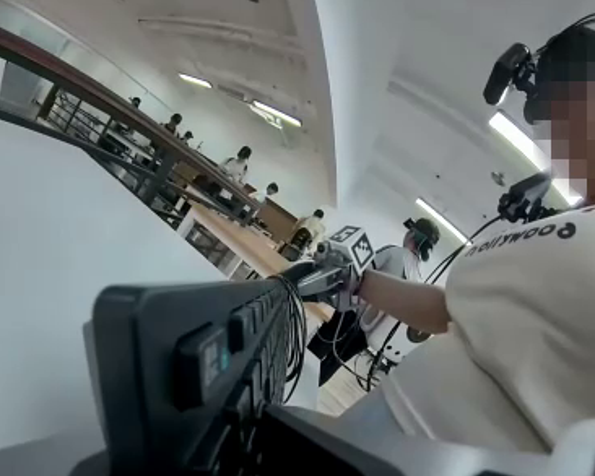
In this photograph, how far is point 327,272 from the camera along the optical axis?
440mm

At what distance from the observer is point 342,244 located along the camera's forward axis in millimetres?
457

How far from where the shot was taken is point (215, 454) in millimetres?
46

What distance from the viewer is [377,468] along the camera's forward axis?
0.175 feet

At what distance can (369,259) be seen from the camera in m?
0.483

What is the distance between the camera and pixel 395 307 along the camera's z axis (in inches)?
20.59

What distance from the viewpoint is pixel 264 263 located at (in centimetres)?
117.4

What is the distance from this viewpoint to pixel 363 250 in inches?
18.50
